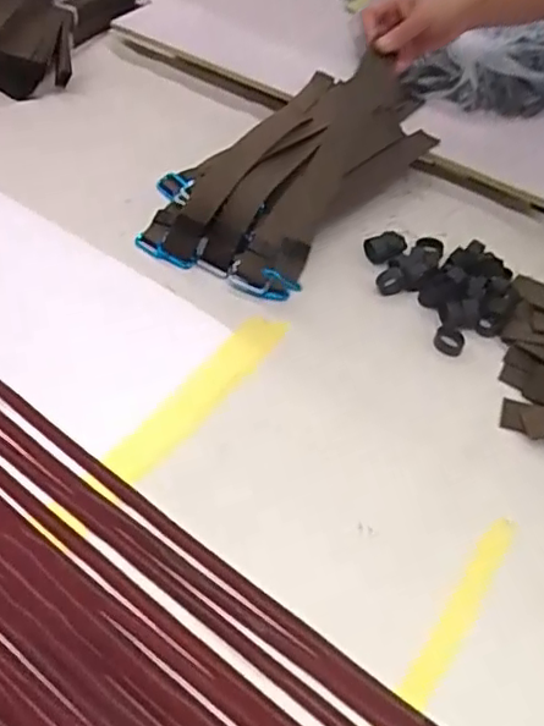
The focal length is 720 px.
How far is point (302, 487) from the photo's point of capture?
2.406 feet

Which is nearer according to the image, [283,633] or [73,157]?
[283,633]

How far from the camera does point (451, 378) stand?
816mm

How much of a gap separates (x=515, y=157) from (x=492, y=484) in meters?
0.586

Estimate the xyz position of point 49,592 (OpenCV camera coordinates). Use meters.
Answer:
(-0.195, 0.200, 0.633)

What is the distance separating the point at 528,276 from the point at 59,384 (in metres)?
0.718

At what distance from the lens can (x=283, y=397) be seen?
30.45 inches

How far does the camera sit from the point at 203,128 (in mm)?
1145

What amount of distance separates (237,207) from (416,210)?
0.856ft

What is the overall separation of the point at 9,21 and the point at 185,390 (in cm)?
75.0

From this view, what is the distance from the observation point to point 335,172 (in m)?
0.965

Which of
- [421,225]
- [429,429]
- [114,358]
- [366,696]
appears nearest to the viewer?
[366,696]

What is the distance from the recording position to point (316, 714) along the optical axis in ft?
1.939

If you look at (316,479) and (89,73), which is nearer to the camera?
(316,479)

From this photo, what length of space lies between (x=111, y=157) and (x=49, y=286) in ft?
0.831

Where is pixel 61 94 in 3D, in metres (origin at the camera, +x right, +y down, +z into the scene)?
(-0.340, -0.433, 1.118)

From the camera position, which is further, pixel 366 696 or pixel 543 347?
pixel 543 347

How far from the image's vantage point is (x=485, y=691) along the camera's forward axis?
603 millimetres

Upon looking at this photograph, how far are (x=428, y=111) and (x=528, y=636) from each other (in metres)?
0.740

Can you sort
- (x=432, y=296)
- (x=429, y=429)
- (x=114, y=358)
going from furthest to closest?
(x=114, y=358)
(x=432, y=296)
(x=429, y=429)

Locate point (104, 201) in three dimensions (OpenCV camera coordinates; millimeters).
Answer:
(-285, -275, 1191)

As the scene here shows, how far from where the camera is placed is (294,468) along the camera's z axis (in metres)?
0.740

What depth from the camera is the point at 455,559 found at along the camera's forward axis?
2.240ft
